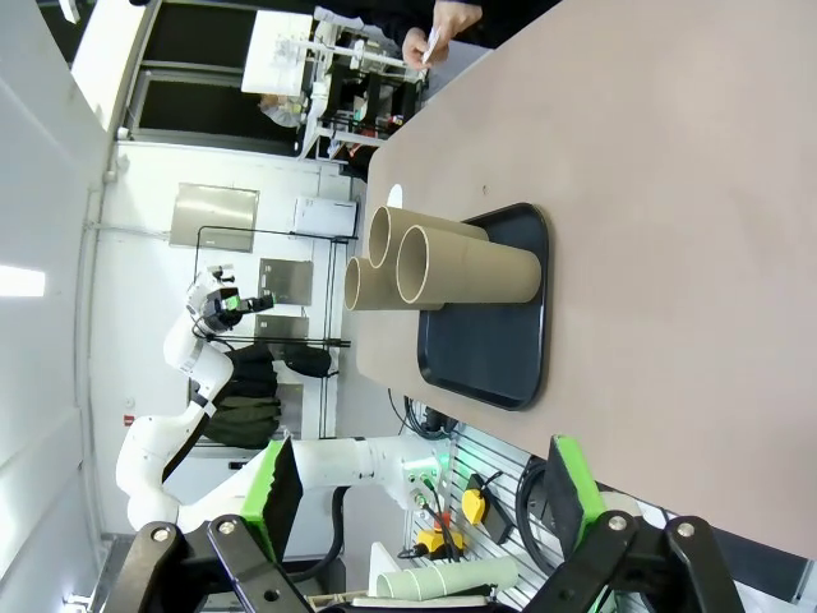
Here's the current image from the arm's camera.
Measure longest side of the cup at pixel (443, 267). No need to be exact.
Roughly 17 centimetres
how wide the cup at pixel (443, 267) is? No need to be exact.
Roughly 7 centimetres
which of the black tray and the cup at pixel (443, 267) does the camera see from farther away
The black tray
